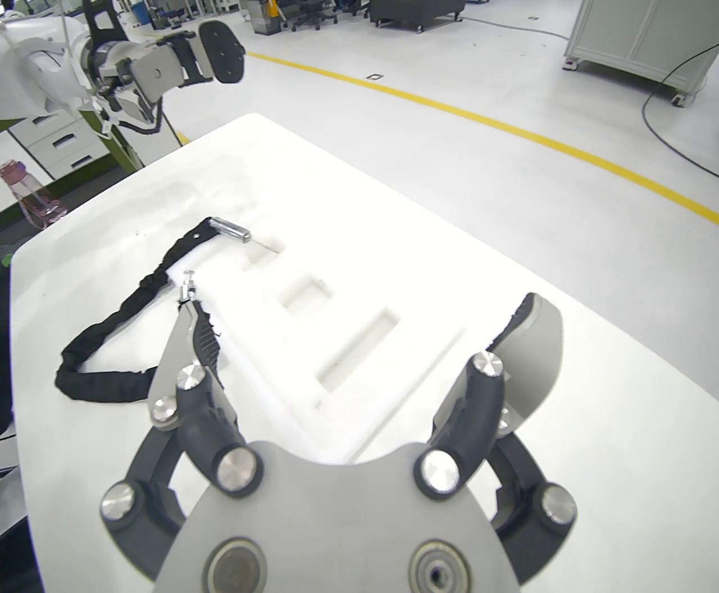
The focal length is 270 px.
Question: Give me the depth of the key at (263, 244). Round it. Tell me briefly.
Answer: Estimated at 35 centimetres.

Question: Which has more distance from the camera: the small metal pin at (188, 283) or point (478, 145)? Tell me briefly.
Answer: Point (478, 145) lies farther out.

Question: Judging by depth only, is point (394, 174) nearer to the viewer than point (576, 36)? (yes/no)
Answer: yes

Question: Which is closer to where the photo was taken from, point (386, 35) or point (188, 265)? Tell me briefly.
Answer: Point (188, 265) is nearer.

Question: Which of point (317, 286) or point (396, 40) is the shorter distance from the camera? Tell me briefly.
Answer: Point (317, 286) is closer to the camera.

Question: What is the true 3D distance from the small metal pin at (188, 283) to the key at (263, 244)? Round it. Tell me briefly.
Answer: approx 10 centimetres

